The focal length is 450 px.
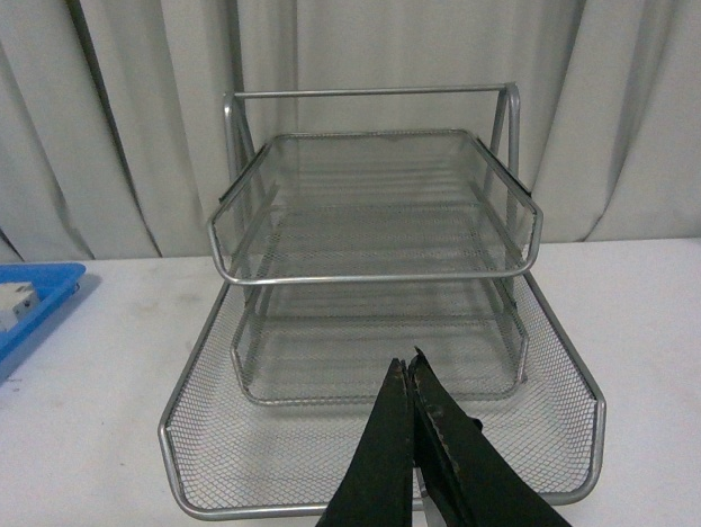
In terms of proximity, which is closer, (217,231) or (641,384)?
(217,231)

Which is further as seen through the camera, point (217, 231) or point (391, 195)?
point (391, 195)

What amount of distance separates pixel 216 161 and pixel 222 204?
0.782 feet

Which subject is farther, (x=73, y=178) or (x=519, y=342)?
(x=73, y=178)

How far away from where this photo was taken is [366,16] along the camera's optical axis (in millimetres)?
530

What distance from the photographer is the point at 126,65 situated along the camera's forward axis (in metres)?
0.547

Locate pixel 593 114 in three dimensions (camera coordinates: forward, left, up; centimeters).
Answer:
(58.5, -31.9, 19.6)

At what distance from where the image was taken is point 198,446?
0.269 metres

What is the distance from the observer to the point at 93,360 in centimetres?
50.4

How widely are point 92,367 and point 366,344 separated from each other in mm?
306

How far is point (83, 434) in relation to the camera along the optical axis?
415 mm

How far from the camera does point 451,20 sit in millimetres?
532

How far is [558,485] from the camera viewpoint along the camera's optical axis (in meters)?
0.243

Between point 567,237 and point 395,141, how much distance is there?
313 millimetres

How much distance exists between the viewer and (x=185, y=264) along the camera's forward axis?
2.272 ft

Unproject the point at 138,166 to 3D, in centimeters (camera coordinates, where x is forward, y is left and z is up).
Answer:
(61.1, 29.0, 13.3)

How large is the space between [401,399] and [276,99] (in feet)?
1.847

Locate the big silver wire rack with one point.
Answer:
(375,94)
